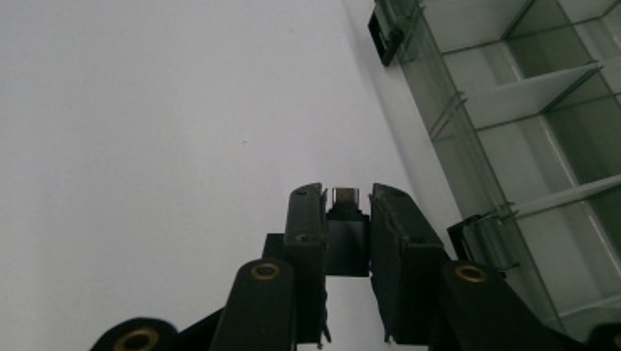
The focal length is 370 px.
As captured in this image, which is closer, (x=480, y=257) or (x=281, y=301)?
(x=281, y=301)

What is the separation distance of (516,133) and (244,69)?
149 mm

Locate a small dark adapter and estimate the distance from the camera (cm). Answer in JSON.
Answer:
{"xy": [344, 225], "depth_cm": 9.1}

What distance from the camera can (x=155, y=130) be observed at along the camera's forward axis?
0.628ft

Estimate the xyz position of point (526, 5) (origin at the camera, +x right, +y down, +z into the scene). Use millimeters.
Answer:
(107, -84, 182)

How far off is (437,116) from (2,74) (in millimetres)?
235

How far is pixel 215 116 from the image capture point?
194 millimetres

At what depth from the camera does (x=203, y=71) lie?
0.204m

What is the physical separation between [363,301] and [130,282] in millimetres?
107

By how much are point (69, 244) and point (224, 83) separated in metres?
0.111

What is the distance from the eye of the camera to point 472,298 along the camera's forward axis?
59mm

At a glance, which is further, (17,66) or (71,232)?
(17,66)

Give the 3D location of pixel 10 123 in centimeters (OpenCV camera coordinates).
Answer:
(-15.9, -2.8, 19.3)

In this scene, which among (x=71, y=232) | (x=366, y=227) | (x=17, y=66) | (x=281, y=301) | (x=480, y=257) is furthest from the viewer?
(x=17, y=66)

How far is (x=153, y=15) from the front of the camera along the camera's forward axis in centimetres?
21.7

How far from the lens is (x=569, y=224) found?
0.173 m

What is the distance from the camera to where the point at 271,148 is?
0.188 metres

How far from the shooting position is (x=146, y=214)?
0.176 meters
